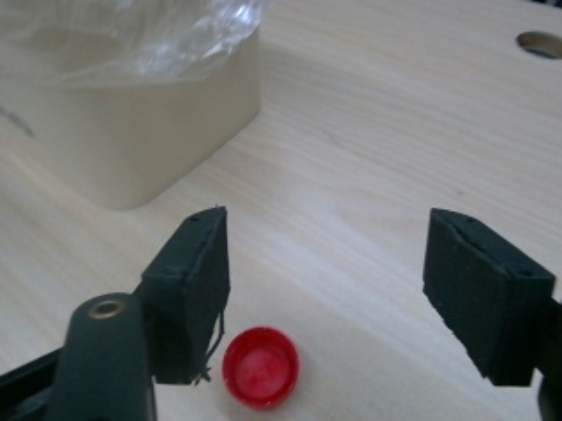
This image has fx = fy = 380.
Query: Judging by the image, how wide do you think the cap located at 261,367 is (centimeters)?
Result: 3.2
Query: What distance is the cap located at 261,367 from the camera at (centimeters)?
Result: 16.9
